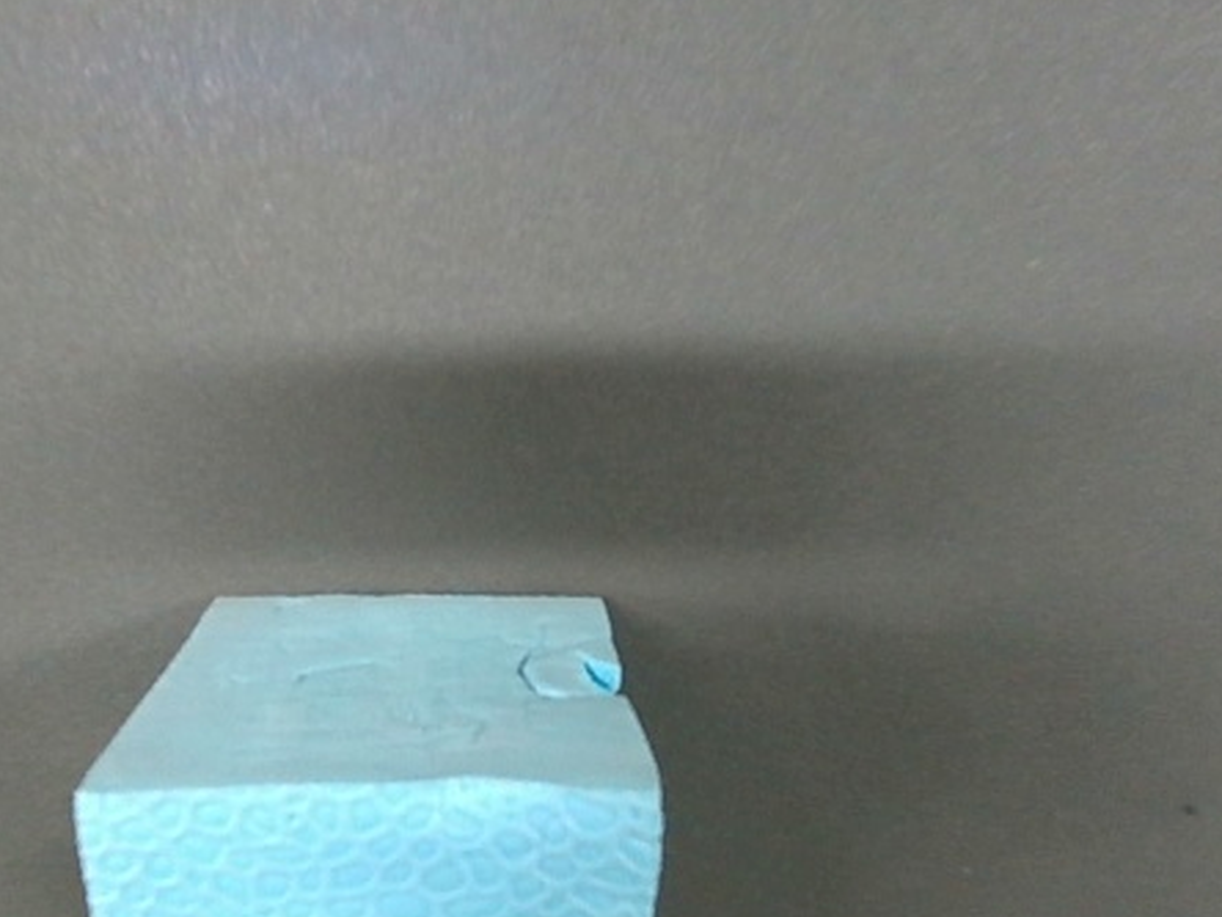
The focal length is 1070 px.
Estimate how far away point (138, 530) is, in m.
0.160
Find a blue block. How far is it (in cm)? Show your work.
Position in the image: (372, 819)
Edges: (89, 904), (653, 904)
Span in the image = 653 - 89 = 564 px
True span ≈ 5.6 cm
Distance from the camera = focal length · true span / span in the image = 1070 · 5.6 / 564 = 10.6 cm
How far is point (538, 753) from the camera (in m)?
0.111
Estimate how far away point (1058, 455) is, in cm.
15.8
